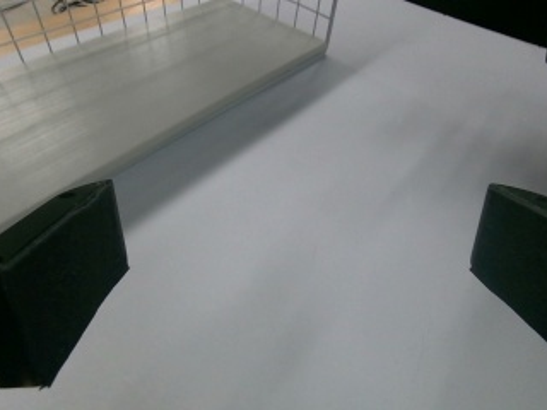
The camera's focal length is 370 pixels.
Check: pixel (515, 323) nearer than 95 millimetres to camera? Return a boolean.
false

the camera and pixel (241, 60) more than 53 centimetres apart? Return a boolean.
false

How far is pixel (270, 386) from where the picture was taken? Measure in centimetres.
17.5 centimetres

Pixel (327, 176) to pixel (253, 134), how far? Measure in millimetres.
71 millimetres

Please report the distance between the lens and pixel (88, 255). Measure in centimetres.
7.7 centimetres

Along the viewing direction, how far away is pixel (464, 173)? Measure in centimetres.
29.2 centimetres

